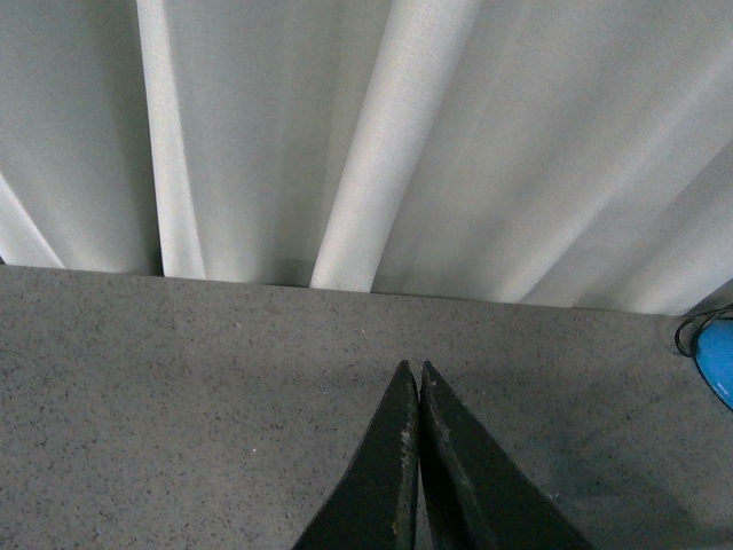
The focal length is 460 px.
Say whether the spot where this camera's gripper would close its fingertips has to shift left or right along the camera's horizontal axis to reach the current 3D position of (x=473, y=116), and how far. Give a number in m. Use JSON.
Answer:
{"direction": "right", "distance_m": 0.070}

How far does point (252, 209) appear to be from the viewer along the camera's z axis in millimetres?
350

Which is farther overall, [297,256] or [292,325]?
[297,256]

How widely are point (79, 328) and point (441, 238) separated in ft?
1.036

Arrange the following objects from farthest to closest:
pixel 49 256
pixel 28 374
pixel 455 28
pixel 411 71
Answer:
pixel 49 256
pixel 28 374
pixel 411 71
pixel 455 28

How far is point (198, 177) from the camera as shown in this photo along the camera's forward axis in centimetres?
30.1

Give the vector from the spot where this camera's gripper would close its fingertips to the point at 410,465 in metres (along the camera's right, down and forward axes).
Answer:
(-0.002, 0.006, -0.033)

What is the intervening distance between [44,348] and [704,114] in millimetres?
490

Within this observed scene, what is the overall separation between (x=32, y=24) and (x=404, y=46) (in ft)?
0.649

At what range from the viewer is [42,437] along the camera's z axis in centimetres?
29.7

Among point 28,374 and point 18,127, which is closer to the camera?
point 18,127

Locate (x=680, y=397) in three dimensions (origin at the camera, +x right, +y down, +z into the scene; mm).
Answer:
(313, 115, 450)

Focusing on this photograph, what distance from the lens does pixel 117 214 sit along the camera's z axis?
14.04 inches

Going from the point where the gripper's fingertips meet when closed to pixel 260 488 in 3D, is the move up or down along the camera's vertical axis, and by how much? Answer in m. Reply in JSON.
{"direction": "down", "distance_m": 0.118}

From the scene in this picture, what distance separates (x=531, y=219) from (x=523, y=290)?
79mm

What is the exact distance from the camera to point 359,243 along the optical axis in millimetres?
375

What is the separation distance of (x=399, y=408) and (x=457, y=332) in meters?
0.365

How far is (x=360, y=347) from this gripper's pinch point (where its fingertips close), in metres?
0.299

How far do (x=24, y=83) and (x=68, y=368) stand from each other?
0.630 ft

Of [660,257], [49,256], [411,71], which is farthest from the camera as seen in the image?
[660,257]

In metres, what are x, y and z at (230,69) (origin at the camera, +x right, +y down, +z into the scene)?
(-0.076, -0.119, 0.254)

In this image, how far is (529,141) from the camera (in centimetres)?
36.2

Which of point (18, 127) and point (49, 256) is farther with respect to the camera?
point (49, 256)

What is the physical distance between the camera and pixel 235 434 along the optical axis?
12.83 inches

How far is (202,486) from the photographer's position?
29.9 centimetres

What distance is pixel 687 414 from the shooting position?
0.438 meters

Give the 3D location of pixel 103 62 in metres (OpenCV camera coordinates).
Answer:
(-0.162, -0.135, 0.279)
